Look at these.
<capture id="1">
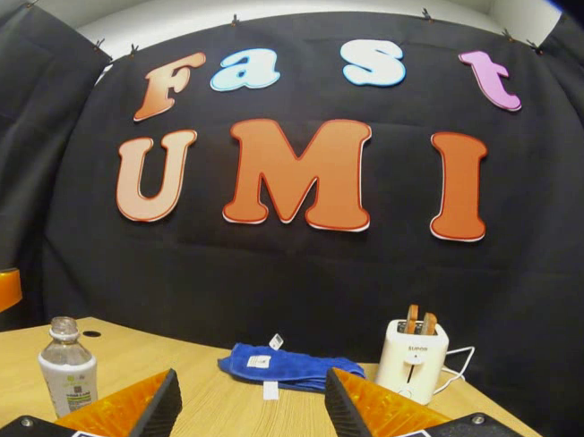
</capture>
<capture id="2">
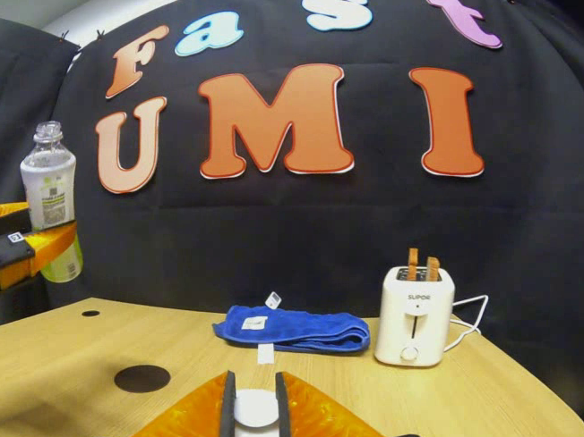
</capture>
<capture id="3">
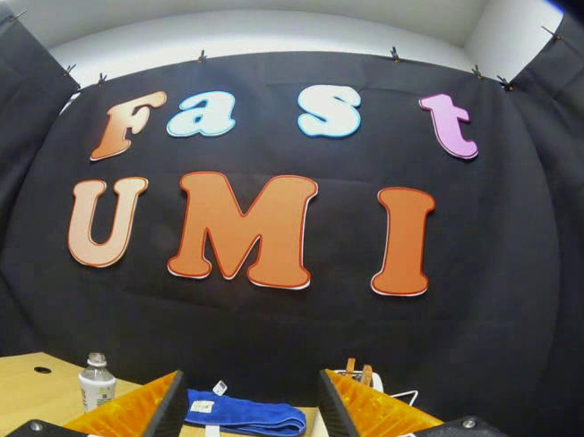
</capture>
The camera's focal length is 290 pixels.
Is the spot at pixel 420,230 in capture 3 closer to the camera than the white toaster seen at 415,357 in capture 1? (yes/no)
no
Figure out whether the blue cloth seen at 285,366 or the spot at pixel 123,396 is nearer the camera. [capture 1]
the spot at pixel 123,396
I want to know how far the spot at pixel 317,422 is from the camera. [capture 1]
~36.3 cm
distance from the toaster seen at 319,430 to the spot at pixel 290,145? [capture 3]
~78.9 cm
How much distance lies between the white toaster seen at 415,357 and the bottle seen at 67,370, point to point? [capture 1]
~49.5 cm
